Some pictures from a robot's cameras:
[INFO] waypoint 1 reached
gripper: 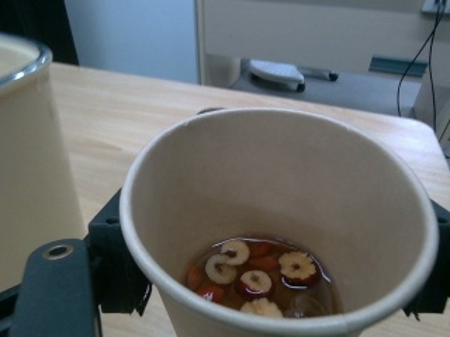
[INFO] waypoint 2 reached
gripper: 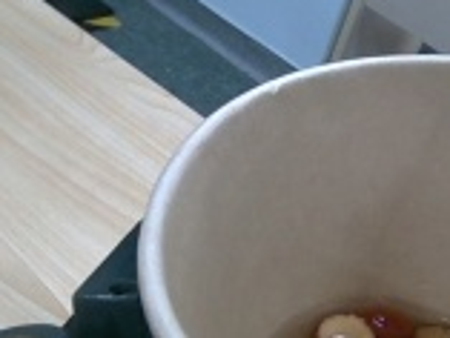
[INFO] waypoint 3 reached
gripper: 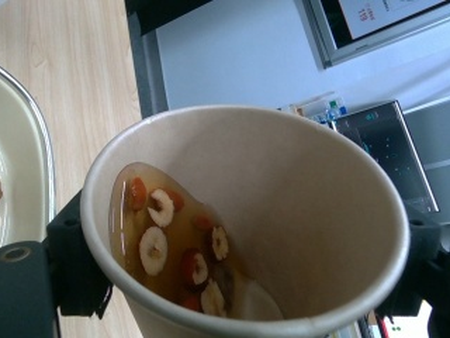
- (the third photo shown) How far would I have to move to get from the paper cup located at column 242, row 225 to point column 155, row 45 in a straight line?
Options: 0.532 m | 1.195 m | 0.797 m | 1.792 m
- 1.792 m
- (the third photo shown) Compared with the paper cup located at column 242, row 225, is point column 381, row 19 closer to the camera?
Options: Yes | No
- No
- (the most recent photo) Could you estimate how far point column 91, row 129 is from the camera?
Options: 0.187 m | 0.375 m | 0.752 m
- 0.375 m
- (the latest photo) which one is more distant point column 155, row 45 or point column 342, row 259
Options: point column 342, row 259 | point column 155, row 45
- point column 155, row 45
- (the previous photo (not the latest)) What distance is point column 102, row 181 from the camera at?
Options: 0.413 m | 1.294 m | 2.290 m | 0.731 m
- 0.413 m
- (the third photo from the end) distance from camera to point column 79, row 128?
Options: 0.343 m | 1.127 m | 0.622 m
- 0.343 m
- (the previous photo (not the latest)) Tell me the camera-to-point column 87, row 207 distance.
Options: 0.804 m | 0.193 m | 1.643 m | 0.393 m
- 0.393 m
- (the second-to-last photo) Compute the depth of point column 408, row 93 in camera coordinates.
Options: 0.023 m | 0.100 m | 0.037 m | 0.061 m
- 0.100 m
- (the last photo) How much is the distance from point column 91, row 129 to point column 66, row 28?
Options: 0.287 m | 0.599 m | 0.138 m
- 0.138 m
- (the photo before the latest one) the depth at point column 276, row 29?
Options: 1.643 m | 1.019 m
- 1.643 m
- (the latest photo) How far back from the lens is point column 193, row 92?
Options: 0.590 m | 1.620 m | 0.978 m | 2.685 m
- 1.620 m
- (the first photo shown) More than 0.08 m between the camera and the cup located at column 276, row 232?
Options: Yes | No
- Yes
